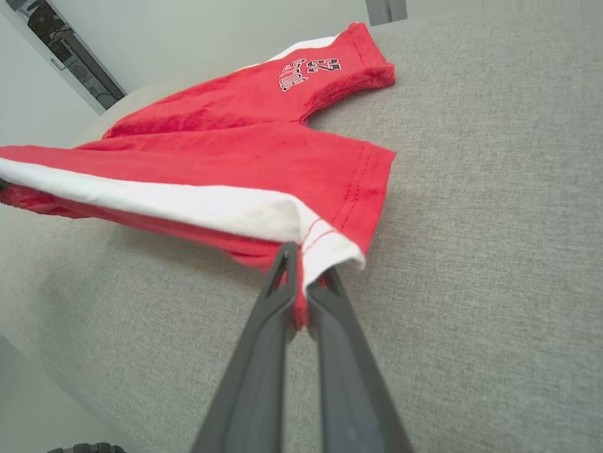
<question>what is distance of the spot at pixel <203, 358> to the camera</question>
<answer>195 millimetres</answer>
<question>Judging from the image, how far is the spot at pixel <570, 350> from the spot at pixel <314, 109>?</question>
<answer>232 millimetres</answer>
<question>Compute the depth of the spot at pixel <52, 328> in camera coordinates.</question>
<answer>284 millimetres</answer>
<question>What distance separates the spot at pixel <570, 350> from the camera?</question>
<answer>127 millimetres</answer>
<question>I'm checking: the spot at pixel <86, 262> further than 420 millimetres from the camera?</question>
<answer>Nope</answer>
